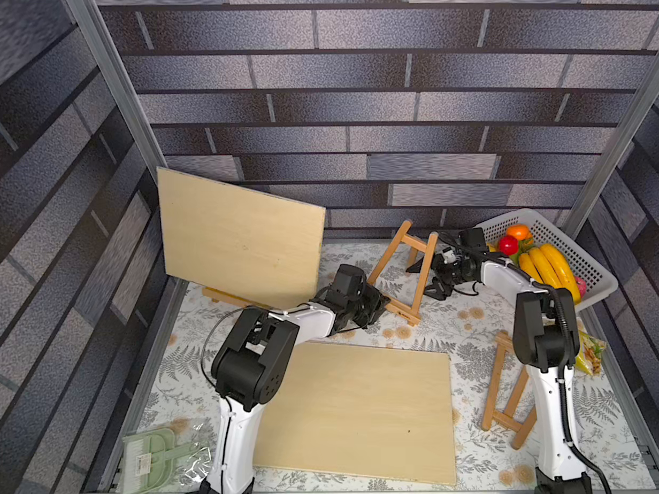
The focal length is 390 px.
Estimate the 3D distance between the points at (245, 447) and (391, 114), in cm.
80.2
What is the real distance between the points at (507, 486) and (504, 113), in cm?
85.3
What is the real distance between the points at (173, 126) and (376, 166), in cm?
52.8
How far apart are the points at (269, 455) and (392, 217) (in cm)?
74.9
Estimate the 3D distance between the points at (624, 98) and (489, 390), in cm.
76.7
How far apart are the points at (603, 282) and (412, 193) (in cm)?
57.0
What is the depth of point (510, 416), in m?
0.866
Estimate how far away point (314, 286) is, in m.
0.936
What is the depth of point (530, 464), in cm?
82.0
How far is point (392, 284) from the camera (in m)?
1.132
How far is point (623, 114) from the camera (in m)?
0.946
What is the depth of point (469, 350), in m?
0.992
